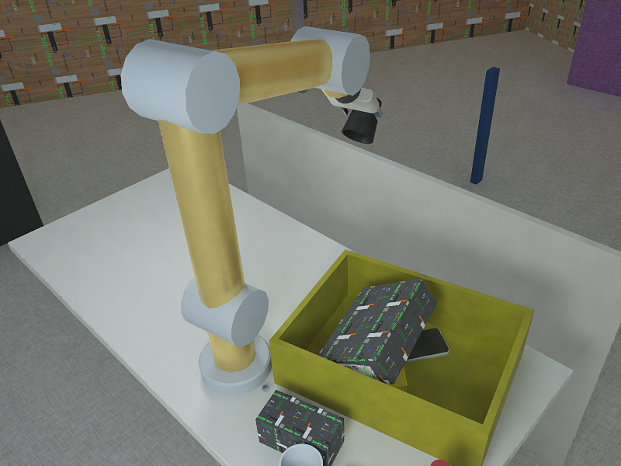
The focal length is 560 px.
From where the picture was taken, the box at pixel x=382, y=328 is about 99 cm away.
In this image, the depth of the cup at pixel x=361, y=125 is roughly 124 cm.
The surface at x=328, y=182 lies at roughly 174 cm from the camera.
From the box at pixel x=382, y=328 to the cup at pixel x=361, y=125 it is 48 cm.
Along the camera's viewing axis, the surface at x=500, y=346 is 112 cm out.
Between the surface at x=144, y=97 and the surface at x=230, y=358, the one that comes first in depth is the surface at x=144, y=97.
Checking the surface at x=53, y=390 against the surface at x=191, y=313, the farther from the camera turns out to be the surface at x=53, y=390.
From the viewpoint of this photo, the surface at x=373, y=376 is 96 cm away.
